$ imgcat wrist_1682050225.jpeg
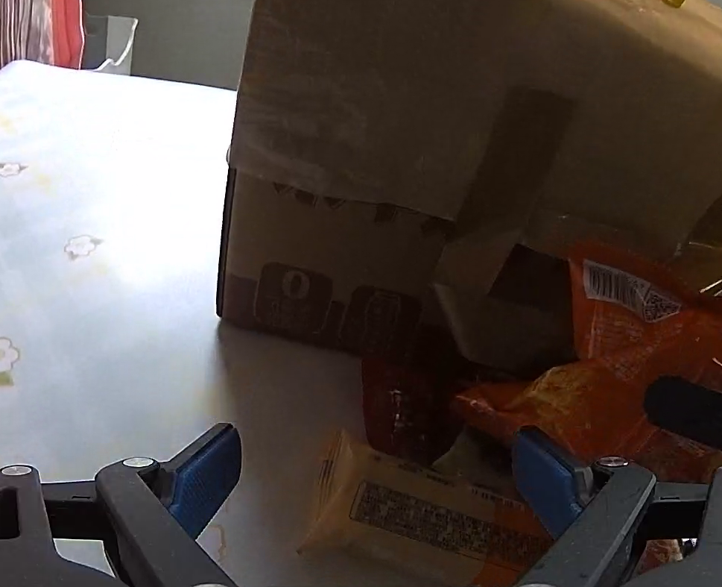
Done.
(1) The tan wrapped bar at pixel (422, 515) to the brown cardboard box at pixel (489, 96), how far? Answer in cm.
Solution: 16.3
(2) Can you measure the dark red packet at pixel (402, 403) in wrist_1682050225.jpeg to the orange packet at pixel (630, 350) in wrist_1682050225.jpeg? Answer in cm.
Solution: 11.2
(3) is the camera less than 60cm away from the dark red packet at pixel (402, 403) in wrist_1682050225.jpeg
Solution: Yes.
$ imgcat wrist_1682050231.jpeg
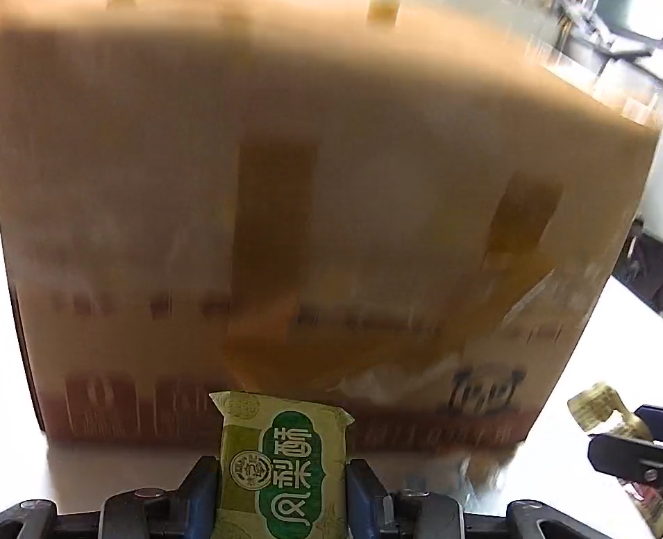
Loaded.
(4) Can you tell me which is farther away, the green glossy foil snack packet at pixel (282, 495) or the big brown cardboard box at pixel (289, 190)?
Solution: big brown cardboard box
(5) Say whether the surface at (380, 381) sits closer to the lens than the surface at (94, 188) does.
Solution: No.
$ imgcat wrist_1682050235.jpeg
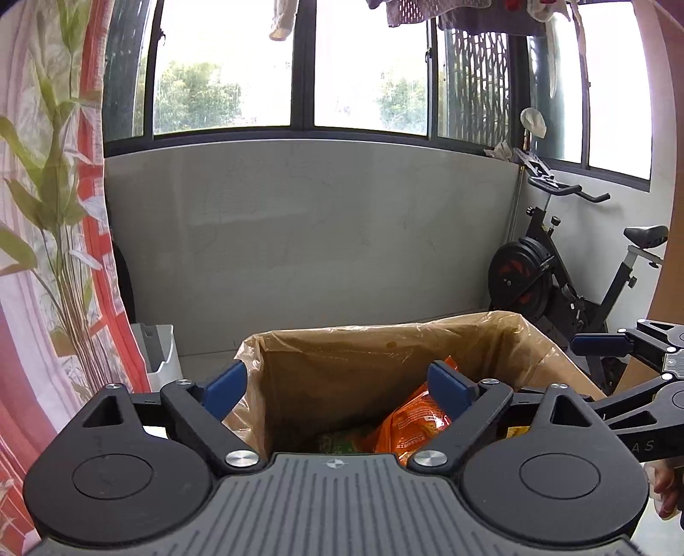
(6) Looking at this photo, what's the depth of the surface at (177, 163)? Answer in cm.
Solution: 113.2
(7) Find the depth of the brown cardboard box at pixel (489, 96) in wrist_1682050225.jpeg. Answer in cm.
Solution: 19.2
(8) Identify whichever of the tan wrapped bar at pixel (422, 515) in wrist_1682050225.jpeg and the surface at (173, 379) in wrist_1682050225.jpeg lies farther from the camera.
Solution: surface at (173, 379) in wrist_1682050225.jpeg
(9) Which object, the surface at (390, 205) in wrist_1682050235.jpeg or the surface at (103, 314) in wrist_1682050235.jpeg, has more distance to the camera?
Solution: surface at (390, 205) in wrist_1682050235.jpeg
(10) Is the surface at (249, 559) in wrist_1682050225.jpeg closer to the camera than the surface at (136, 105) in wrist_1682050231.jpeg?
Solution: No.
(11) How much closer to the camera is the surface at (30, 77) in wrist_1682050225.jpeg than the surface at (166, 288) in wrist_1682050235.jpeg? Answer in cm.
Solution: 84.6
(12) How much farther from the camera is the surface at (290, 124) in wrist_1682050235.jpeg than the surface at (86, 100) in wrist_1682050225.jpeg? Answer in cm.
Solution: 91.6
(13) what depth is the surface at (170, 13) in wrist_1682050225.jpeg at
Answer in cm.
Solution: 128.2
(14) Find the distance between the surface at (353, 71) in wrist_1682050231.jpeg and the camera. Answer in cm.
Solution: 17.3
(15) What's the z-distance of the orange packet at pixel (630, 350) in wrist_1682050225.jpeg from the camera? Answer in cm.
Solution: 19.1
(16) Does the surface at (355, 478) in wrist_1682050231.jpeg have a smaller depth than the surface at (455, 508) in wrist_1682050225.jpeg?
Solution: Yes.
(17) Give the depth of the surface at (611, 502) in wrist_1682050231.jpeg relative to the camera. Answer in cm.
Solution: 26.9
